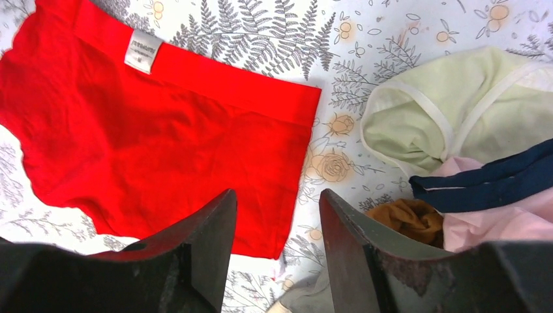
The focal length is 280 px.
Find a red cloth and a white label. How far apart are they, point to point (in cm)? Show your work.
Red cloth: pixel (141, 141), depth ≈ 27.1 cm
White label: pixel (143, 49), depth ≈ 27.6 cm
Difference across the image ≈ 9.2 cm
Depth difference = 27.6 - 27.1 = 0.5 cm
Total distance = √(difference across the image² + depth difference²) = √(9.2² + 0.5²) = 9.2 cm
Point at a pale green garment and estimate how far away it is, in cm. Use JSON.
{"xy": [465, 107], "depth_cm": 21.5}
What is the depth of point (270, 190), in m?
0.270
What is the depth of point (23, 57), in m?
0.302
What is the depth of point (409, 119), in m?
0.230
